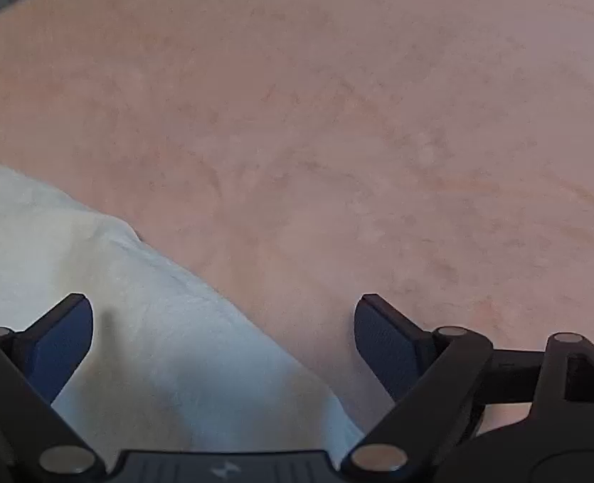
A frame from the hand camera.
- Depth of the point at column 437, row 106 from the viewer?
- 10.0 in.
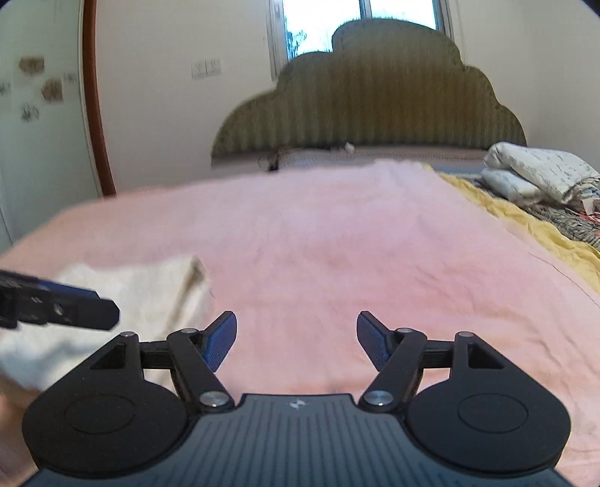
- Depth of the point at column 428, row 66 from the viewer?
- 49.3 in.
